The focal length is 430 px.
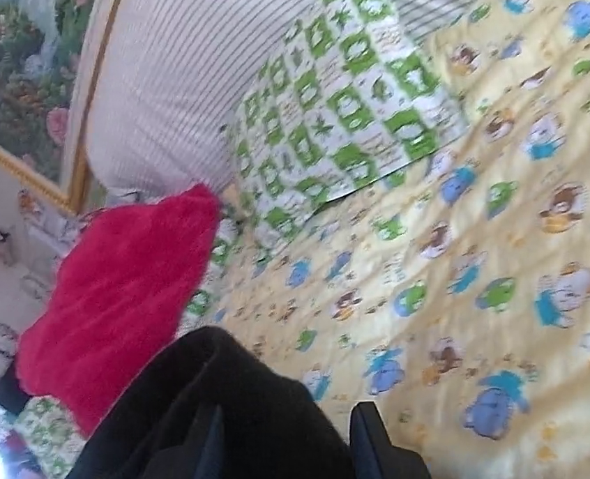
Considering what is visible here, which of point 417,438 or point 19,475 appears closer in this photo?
point 417,438

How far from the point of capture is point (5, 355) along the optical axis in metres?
2.565

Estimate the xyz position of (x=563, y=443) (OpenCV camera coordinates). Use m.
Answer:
(0.098, 0.069, 0.119)

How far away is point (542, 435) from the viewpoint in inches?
5.05

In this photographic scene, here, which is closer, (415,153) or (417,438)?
(417,438)

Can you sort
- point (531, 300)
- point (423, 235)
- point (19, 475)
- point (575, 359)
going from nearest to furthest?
point (575, 359), point (531, 300), point (423, 235), point (19, 475)

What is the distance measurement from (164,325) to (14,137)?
4.070 feet

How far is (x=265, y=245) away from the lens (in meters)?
0.566

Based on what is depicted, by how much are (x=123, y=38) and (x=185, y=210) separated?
31.0cm

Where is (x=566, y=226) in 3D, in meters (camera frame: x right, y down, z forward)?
(0.136, -0.011, 0.184)

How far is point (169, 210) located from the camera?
698 millimetres

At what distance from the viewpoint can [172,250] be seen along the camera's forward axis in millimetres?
678

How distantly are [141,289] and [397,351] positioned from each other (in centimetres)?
48.8

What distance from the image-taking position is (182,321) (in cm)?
66.4

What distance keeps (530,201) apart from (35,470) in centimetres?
305.6

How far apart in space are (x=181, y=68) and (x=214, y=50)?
69 mm

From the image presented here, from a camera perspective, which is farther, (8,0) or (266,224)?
(8,0)

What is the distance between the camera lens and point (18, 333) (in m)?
2.672

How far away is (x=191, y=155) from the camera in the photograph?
0.728 meters

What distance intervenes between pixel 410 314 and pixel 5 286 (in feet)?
10.872

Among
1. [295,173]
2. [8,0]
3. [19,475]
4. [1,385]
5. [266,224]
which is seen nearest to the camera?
[295,173]

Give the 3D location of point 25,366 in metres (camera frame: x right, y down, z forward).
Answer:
(-0.495, 0.216, 0.648)

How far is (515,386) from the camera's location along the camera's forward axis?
0.156m
